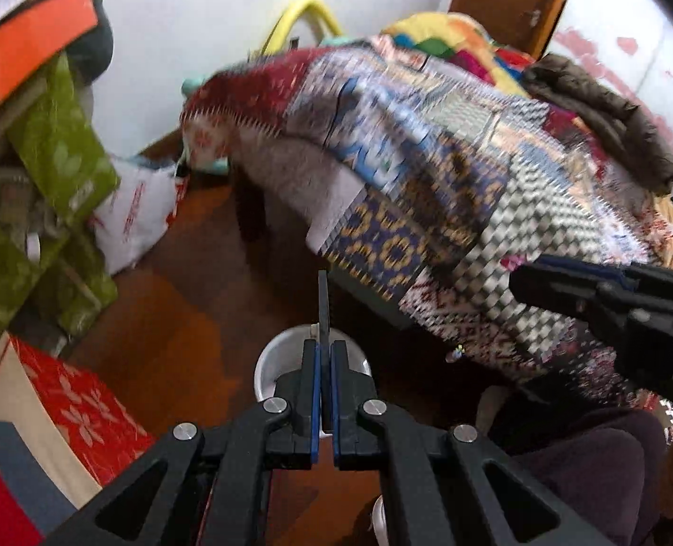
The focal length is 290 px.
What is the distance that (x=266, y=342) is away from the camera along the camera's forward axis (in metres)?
0.646

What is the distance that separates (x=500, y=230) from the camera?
0.316 m

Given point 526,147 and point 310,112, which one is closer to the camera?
point 310,112

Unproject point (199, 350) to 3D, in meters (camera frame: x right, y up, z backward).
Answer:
(-0.320, -0.182, -0.608)

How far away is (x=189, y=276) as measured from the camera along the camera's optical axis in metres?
0.697

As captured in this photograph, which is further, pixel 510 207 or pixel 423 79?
pixel 423 79

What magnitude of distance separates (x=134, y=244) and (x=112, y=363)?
325mm

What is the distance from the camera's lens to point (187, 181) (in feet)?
2.672

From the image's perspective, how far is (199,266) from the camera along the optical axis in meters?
0.714

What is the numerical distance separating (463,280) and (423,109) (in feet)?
0.851

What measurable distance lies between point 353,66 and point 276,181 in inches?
8.27

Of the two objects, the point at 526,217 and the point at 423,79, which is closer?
the point at 526,217

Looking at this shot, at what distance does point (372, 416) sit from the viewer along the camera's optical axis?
0.072 meters

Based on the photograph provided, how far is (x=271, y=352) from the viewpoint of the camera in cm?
45.4

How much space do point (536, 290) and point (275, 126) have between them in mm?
378

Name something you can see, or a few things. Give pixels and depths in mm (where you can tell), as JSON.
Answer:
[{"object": "brown wood floor", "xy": [184, 312], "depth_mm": 646}, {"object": "white bin", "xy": [267, 364], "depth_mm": 455}, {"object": "thin dark card", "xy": [323, 297]}, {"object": "red floral box", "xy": [80, 402]}]

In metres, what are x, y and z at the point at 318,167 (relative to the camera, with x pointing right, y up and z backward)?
(-0.024, 0.140, -0.366)

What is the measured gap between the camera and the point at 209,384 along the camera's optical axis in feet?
1.886
